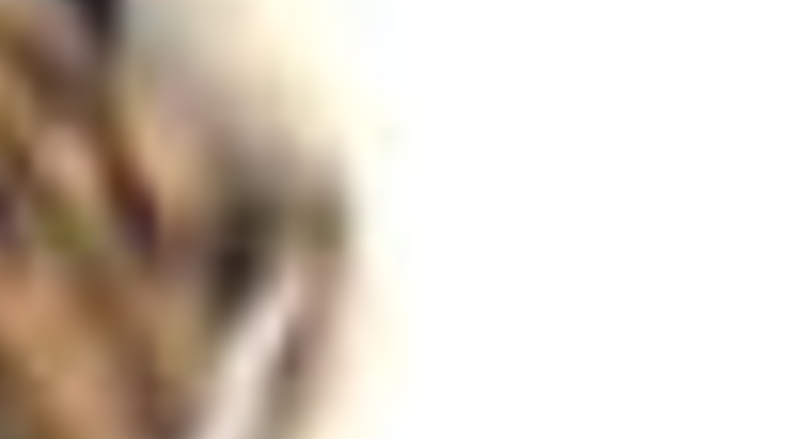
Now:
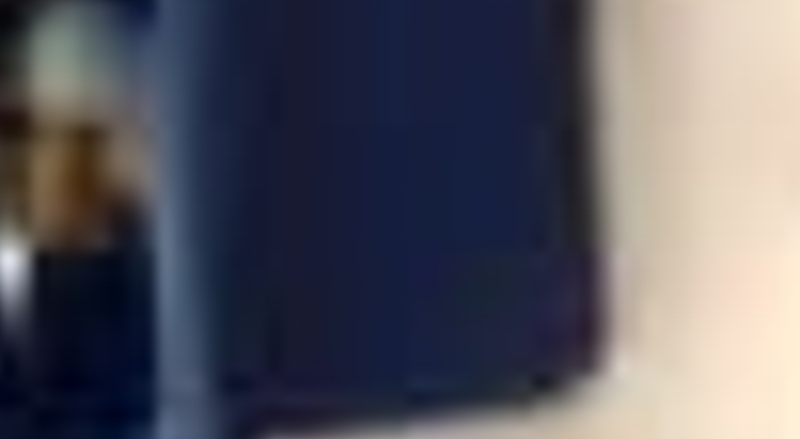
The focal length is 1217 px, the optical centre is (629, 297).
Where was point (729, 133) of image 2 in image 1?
out of view
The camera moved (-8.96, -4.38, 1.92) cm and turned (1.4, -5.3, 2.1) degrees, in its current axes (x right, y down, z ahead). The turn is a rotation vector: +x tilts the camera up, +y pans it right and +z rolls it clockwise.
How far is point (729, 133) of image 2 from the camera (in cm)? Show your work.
In image 1: out of view, so can't triangulate
Estimated depth ≈ 22.0 cm
